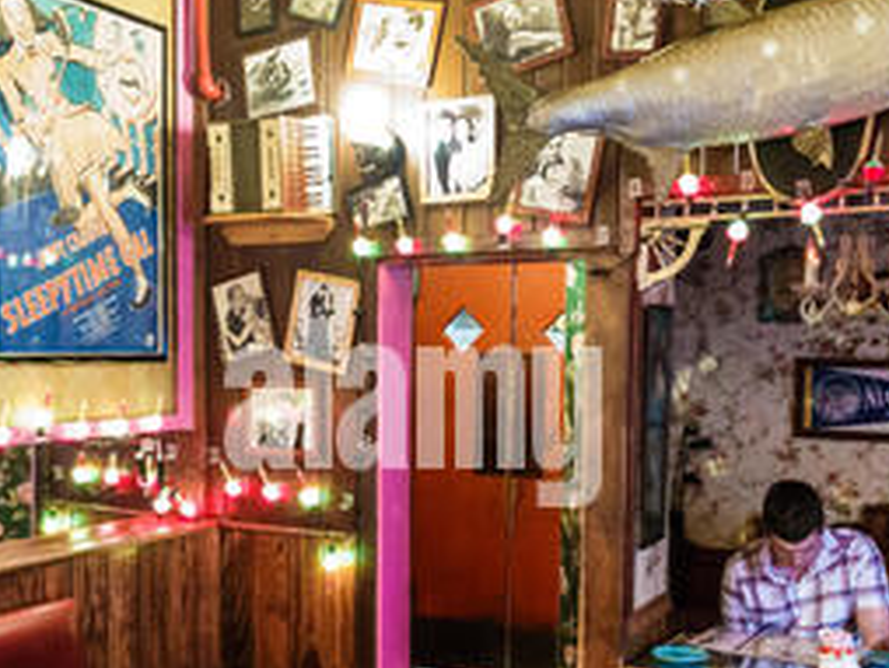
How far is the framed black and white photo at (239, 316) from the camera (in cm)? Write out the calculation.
Edge pixels: (236, 275), (250, 354)
True span ≈ 32.4 cm
Span in the image = √((250 − 236)² + (354 − 275)²) = 80 px
Focal length ≈ 1100 px
Distance from the camera = focal length × true span / span in the image = 1100 × 32.4 / 80 = 445.5 cm
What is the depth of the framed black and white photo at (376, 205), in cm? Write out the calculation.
Edge pixels: (348, 202), (409, 202)
True span ≈ 22.7 cm
Span in the image = 409 − 348 = 61 px
Distance from the camera = focal length × true span / span in the image = 1100 × 22.7 / 61 = 409.3 cm
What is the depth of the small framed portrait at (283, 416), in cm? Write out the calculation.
Edge pixels: (279, 386), (279, 455)
True span ≈ 27.4 cm
Span in the image = 455 − 386 = 69 px
Distance from the camera = focal length × true span / span in the image = 1100 × 27.4 / 69 = 436.8 cm
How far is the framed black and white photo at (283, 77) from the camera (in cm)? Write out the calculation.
Edge pixels: (242, 89), (315, 76)
True span ≈ 28.7 cm
Span in the image = √((315 − 242)² + (89 − 76)²) = 74 px
Distance from the camera = focal length × true span / span in the image = 1100 × 28.7 / 74 = 426.6 cm
